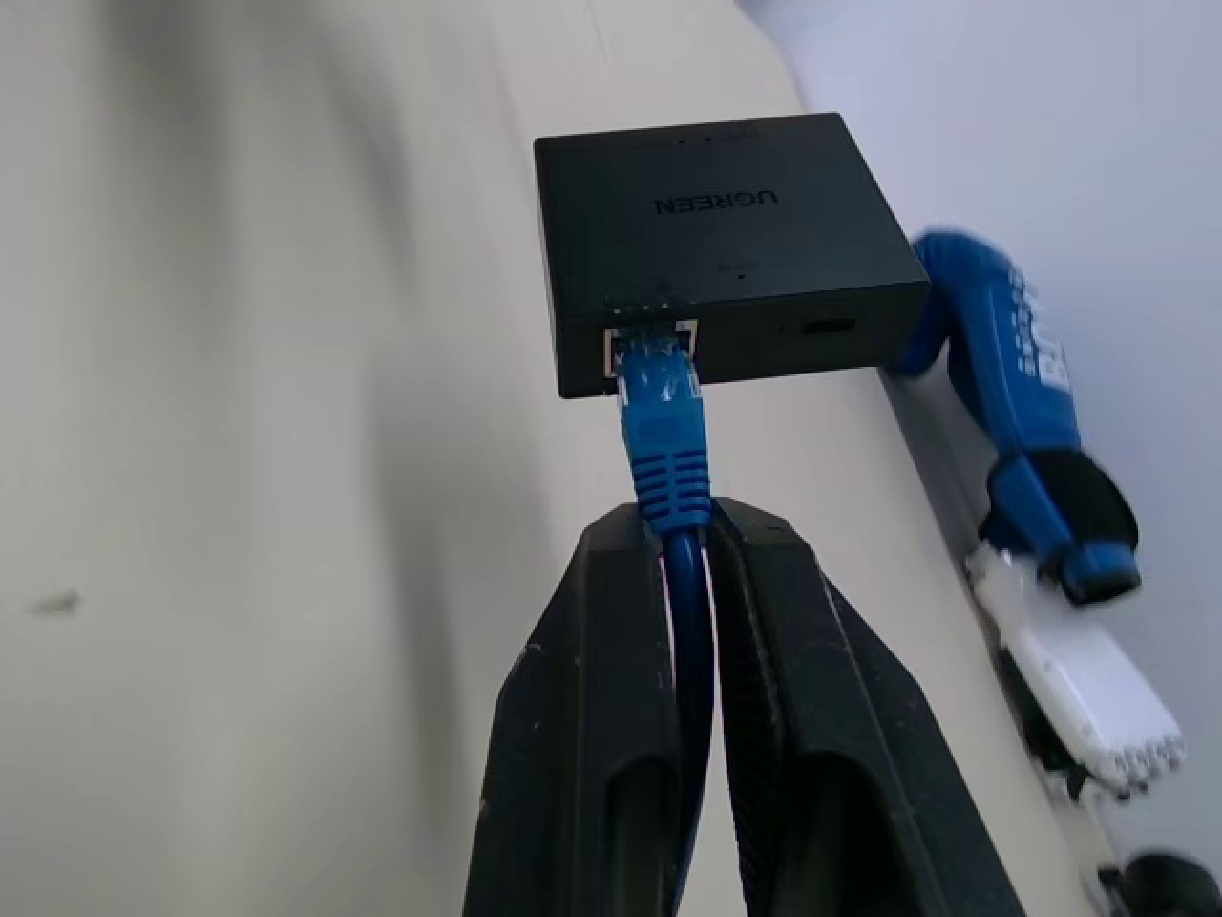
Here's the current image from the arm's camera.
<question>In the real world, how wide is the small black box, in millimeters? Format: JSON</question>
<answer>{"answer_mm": 52}</answer>
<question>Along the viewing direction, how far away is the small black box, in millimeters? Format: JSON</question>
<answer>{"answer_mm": 109}</answer>
